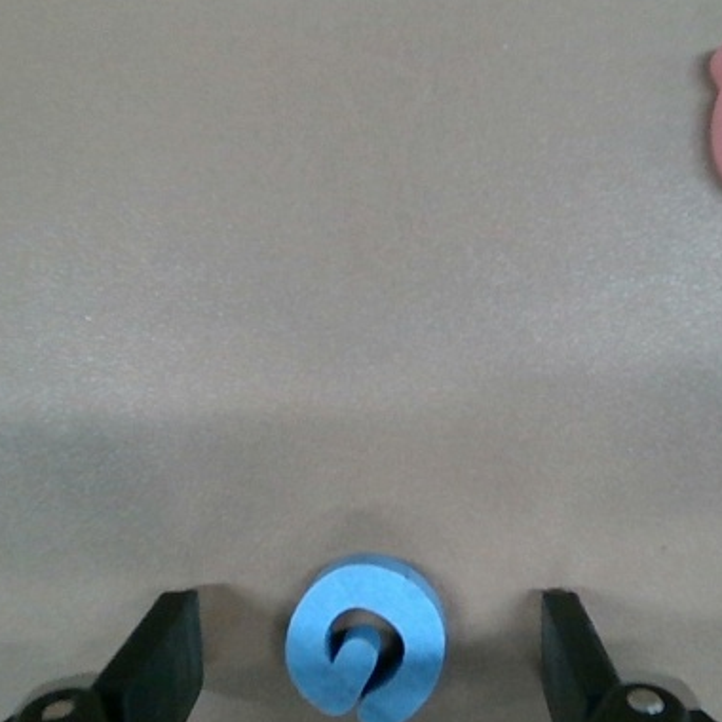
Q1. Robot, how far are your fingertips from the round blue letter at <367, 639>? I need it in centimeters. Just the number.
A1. 1.8

